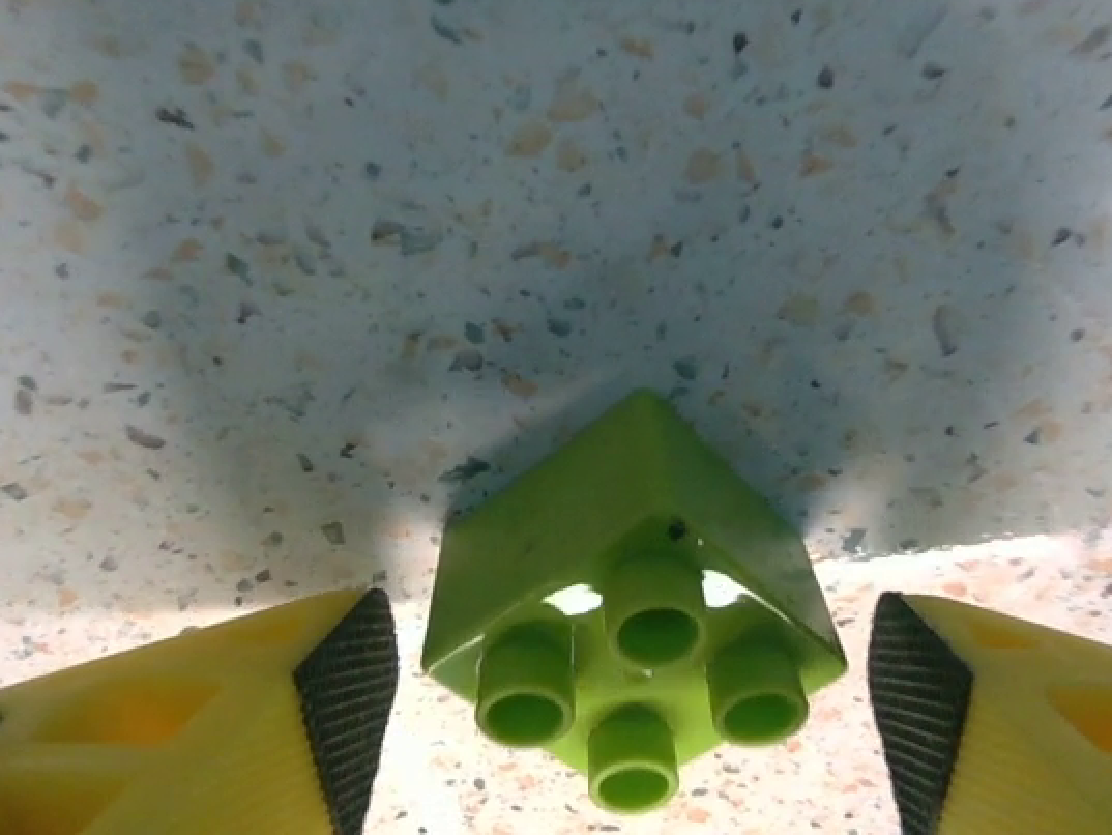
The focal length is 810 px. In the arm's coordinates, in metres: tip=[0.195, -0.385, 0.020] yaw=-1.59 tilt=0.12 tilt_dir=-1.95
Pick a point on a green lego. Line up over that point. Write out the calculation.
Green lego: pixel (626, 566)
Where the gripper would land: (632, 632)
Error right in the image ≈ -0.001 m
Error up in the image ≈ 0.022 m
Image right, in the arm's axes = (cos(yaw), sin(yaw)) = (cos(-1.59), sin(-1.59)) = (-0.019, -1.000)
Image up, in the arm's axes = (-sin(yaw), cos(yaw)) = (1.000, -0.019)
Move = error right × image right + error up × image up = -0.001 × (-0.019, -1.000) + 0.022 × (1.000, -0.019) = (0.022, 0.001) m
New position = tip + move = (0.195, -0.385) + (0.022, 0.001) = (0.217, -0.384) m
Length of the move = √(0.022² + 0.001²) = 0.022 m
Lined up before the move (within 0.02 m)? 0.022 ≥ 0.02, so no
